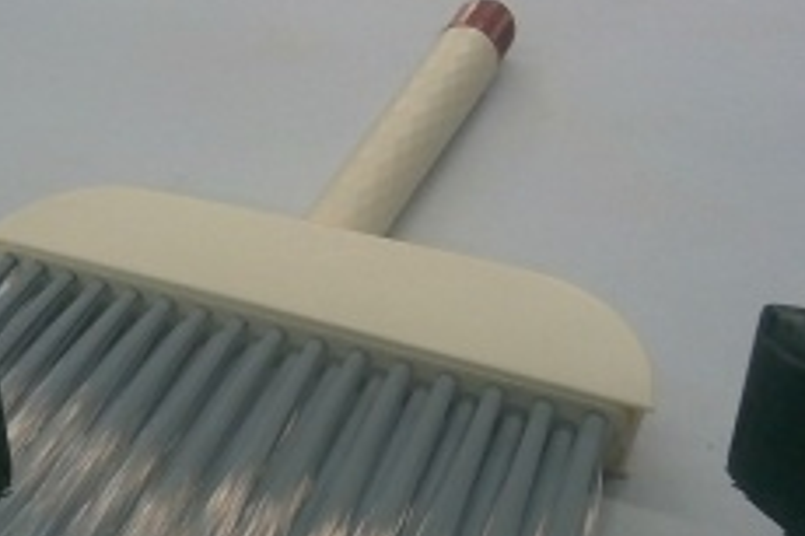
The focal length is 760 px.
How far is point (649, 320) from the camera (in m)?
0.179
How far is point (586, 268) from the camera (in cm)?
19.4
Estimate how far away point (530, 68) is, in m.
0.273
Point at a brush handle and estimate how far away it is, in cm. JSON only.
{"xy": [390, 162], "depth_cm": 21.4}
